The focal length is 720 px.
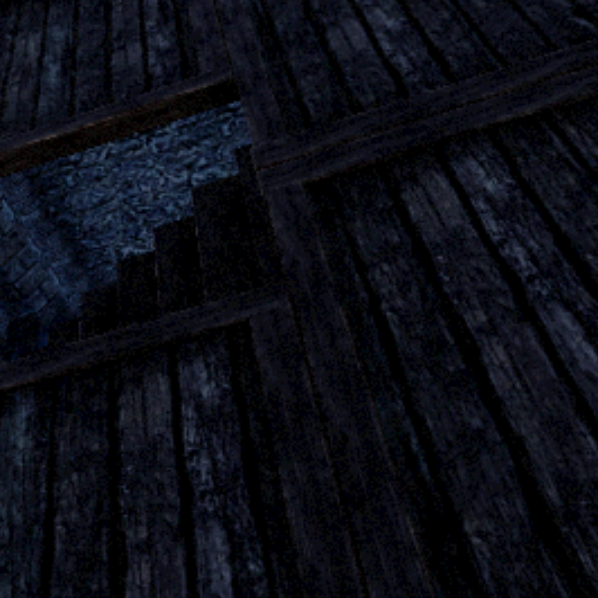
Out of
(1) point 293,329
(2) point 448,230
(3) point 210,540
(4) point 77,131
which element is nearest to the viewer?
(3) point 210,540

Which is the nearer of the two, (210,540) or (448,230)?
(210,540)

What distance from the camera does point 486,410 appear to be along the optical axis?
7.31 ft

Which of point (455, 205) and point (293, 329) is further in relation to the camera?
point (455, 205)

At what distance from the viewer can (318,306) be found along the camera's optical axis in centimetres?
257

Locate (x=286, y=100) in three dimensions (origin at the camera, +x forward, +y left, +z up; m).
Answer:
(3.49, 0.07, 0.98)

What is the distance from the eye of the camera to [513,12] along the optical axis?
3.55m

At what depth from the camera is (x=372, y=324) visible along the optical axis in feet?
8.25

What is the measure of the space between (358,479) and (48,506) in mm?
1022

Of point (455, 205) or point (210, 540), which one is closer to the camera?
point (210, 540)

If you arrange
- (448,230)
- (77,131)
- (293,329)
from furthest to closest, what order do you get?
(77,131) → (448,230) → (293,329)

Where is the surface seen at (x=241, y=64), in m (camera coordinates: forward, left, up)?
(3.74, 0.32, 1.25)

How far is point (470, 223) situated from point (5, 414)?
1862mm

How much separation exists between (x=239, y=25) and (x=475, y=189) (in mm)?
1921

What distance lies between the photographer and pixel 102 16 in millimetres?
4571

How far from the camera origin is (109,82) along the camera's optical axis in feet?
13.2

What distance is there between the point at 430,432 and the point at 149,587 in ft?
3.08

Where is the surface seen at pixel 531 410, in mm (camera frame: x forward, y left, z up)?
(2199, -669, -321)

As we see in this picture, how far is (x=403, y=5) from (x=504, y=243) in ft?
6.01

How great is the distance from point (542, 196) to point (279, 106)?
4.44ft

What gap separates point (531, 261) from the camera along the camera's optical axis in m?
2.55

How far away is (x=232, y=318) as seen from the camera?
2.62m

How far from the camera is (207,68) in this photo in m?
3.79
